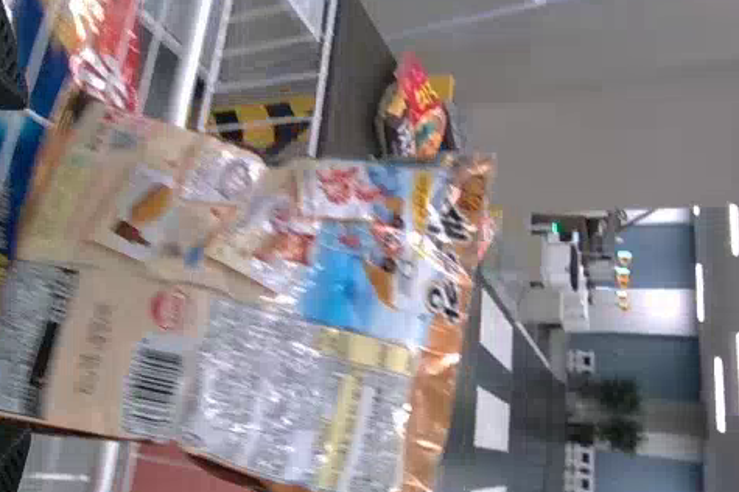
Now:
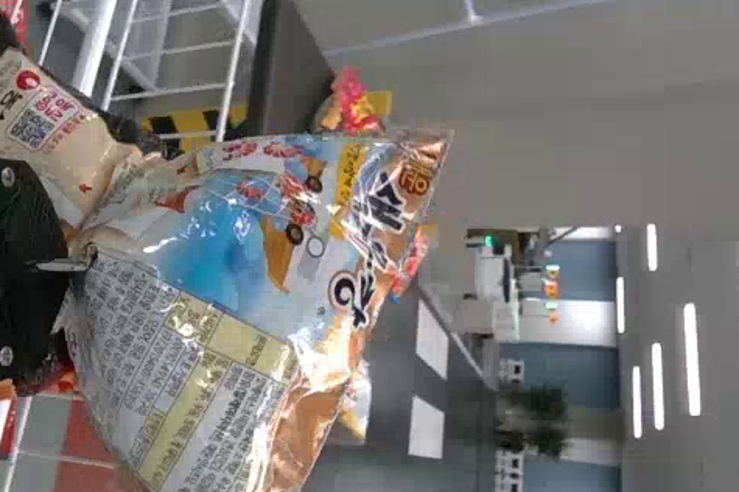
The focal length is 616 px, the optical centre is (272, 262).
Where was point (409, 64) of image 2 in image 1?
[472, 49]
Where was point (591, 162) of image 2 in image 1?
[665, 142]
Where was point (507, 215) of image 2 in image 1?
[573, 203]
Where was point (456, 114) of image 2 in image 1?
[521, 97]
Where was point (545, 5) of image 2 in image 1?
out of view
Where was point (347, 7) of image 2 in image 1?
out of view
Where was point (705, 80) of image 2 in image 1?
out of view
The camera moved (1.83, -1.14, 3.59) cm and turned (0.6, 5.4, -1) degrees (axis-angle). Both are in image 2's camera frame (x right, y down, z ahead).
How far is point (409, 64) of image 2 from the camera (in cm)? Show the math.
Match in image 1: (472, 49)
Lens distortion: small
Corrected for the turn = (472, 49) rotated by (-0.6, -5.4, 1) degrees = (412, 64)
Shift in x = 412 − 409 = 3 px, too small to triangulate
Estimated depth ≈ 153.2 cm
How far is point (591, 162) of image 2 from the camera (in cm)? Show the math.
Match in image 1: (665, 142)
Lens distortion: small
Corrected for the turn = (665, 142) rotated by (-0.6, -5.4, 1) degrees = (589, 161)
Shift in x = 589 − 591 = -2 px, too small to triangulate
Estimated depth ≈ 154.7 cm
